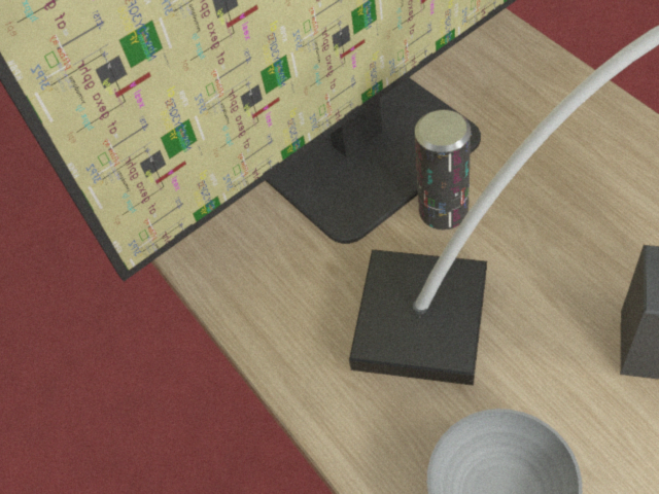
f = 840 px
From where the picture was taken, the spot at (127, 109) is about 0.678 metres away.
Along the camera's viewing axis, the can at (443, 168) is 0.796 metres out.
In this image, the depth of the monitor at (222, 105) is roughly 0.747 metres.
